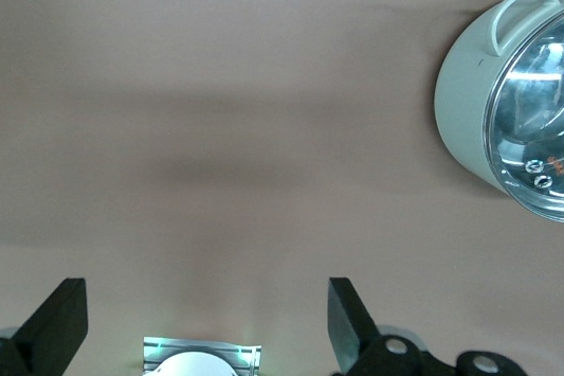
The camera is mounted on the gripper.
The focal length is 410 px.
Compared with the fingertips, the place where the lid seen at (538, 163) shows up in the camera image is higher.
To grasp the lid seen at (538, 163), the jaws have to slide right.
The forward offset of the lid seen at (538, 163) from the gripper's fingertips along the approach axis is 0.286 m.
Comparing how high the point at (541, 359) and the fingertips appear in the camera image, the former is lower.
